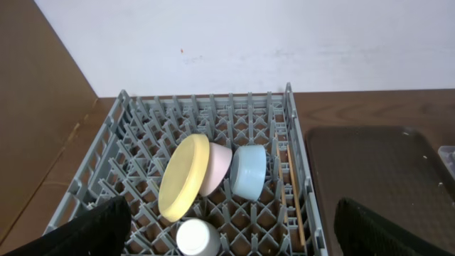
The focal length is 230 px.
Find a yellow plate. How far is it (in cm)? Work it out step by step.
Location: (188, 162)
Endpoints: (169, 220), (197, 134)
Span in the image = √((197 - 169)² + (220 - 134)²) = 90 px
Actual span ≈ 16.6 cm
Distance = focal length · actual span / span in the image = 230 · 16.6 / 90 = 42.4 cm
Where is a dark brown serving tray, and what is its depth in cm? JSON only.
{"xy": [377, 164], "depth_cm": 55.4}
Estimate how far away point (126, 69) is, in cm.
73.1
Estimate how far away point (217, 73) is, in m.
0.719
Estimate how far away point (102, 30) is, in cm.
64.0
